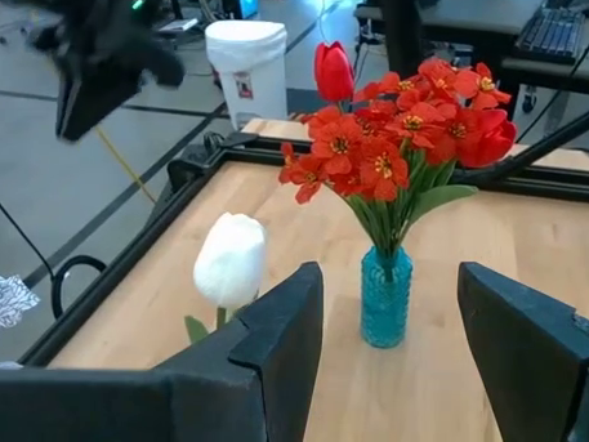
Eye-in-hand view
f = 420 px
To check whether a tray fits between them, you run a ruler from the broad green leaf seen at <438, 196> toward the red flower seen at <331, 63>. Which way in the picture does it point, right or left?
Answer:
left
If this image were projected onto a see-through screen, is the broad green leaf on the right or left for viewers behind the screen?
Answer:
left
